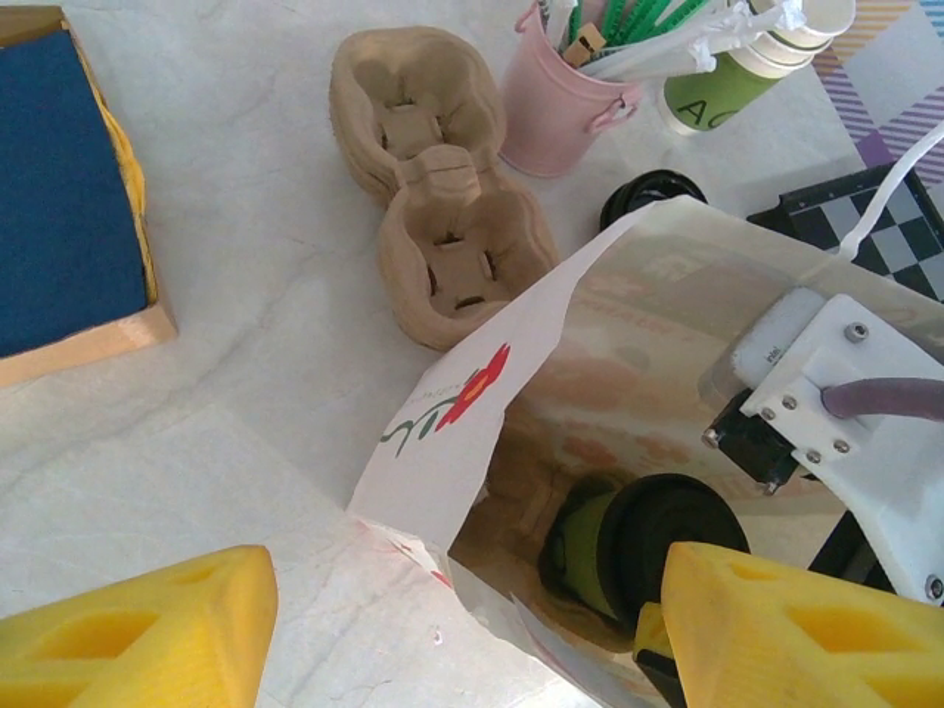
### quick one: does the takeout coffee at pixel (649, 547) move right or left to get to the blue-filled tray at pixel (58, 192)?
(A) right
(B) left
(B) left

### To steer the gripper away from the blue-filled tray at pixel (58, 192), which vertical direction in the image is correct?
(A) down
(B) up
(A) down

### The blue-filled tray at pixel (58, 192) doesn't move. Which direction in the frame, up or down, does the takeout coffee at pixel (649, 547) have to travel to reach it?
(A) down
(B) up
(B) up

